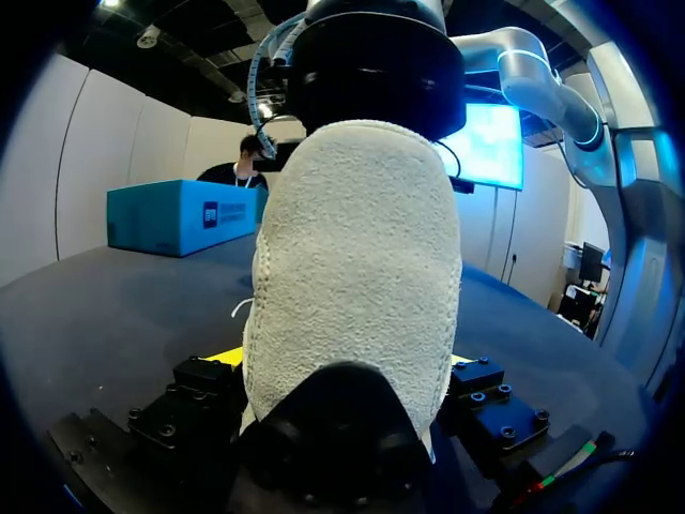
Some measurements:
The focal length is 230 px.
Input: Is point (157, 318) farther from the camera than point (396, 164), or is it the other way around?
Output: point (157, 318)
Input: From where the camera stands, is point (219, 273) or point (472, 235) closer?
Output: point (219, 273)
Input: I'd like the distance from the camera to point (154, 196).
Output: approx. 305 millimetres
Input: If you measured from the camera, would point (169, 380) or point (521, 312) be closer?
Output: point (169, 380)
